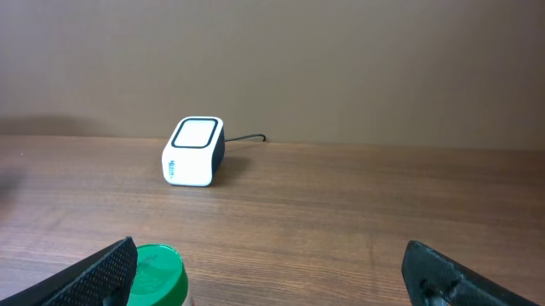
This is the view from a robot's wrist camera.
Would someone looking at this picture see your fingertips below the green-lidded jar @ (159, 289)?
No.
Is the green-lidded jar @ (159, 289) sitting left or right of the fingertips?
Left, judging by the image.
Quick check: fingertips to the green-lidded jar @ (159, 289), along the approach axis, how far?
Still 7.0 cm.
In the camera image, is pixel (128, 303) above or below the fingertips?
In the camera image, pixel (128, 303) is below the fingertips.
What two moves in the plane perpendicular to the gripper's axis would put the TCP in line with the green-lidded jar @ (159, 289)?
You'd move 8.2 cm to the left and 10.5 cm down.
